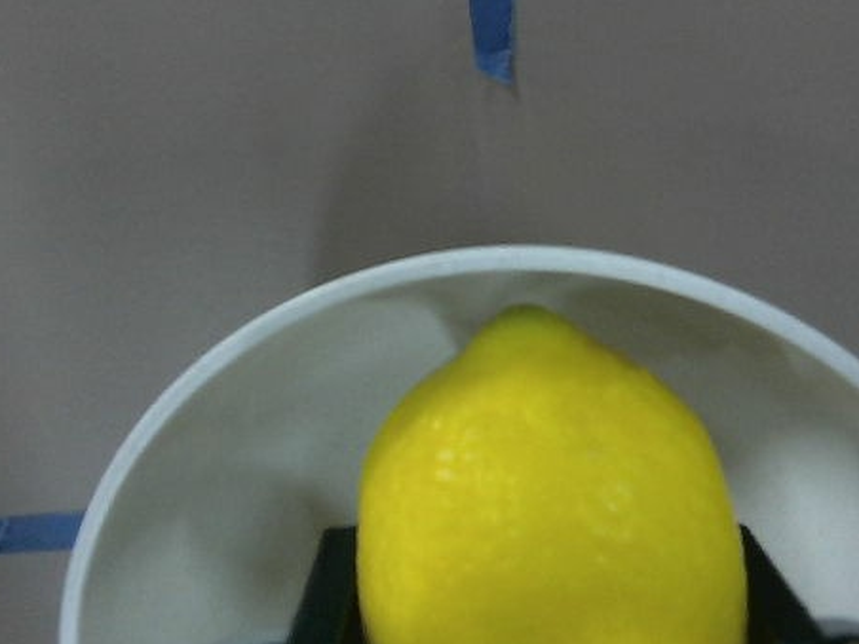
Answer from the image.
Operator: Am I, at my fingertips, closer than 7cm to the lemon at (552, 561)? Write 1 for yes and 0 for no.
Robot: 1
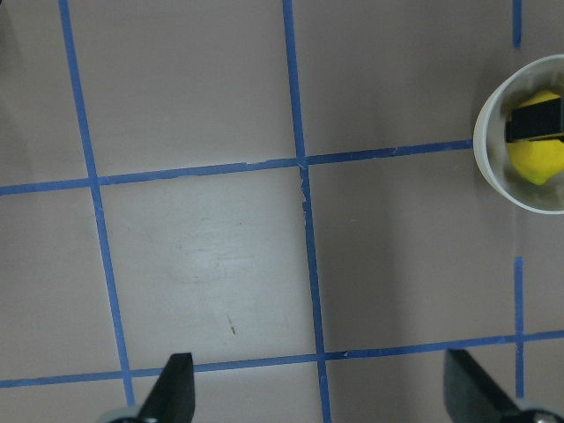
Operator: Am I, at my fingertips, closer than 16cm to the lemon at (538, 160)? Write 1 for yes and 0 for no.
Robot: 0
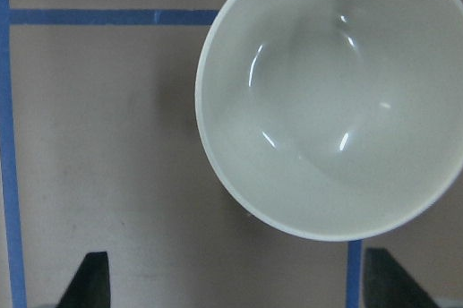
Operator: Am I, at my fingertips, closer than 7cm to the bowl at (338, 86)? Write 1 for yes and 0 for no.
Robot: 0
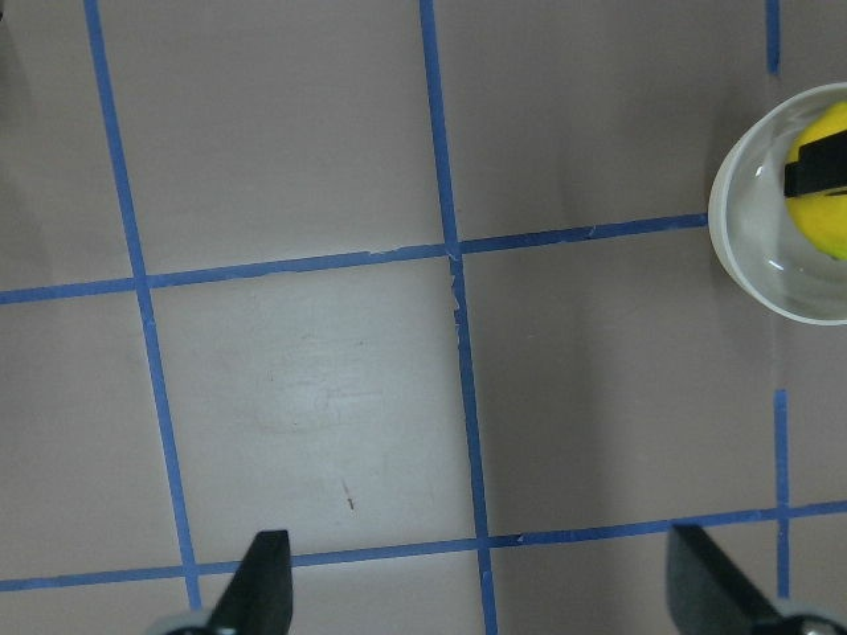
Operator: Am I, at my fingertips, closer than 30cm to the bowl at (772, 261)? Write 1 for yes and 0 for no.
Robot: 0
